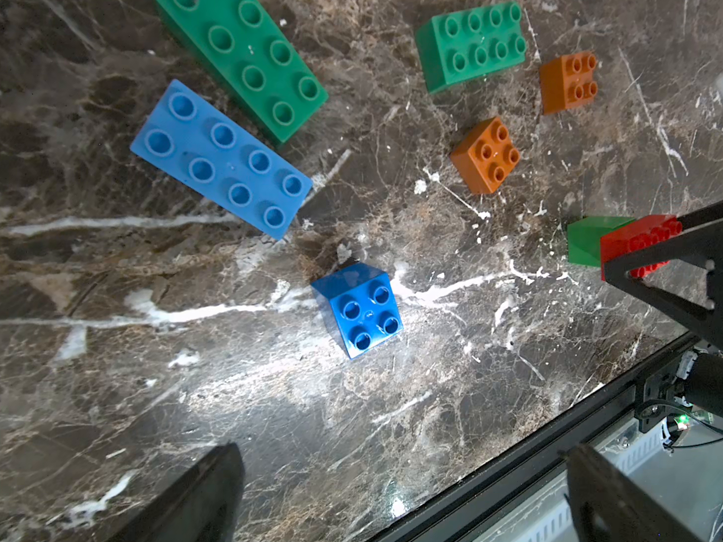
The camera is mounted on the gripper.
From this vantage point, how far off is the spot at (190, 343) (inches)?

6.9

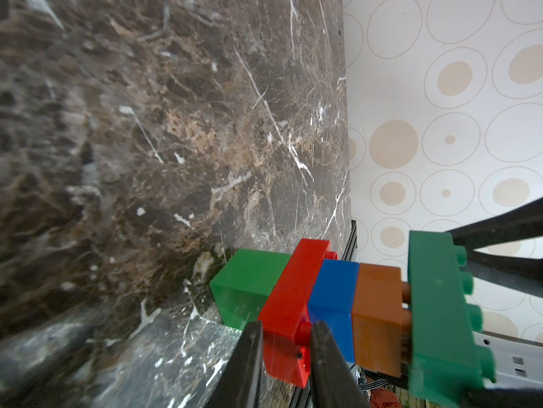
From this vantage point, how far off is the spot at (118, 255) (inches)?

3.5

